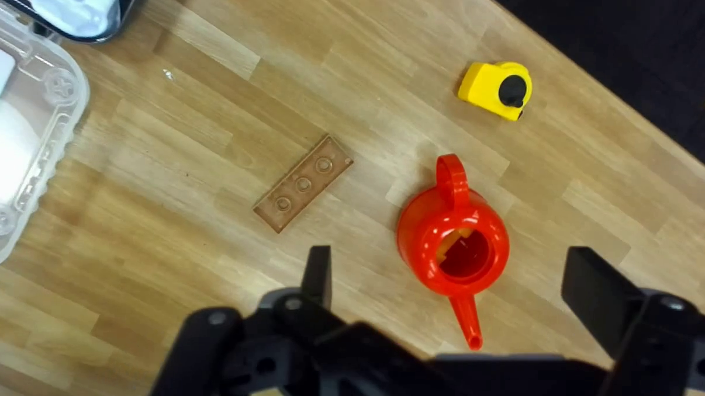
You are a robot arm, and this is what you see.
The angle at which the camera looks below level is 77°.
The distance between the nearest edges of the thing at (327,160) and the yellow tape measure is 12.7 cm.
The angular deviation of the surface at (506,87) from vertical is 83°.
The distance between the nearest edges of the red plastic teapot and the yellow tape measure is 5.7 cm.
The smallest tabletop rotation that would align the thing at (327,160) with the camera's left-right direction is 45°.
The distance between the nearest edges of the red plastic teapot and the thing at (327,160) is 7.3 cm.
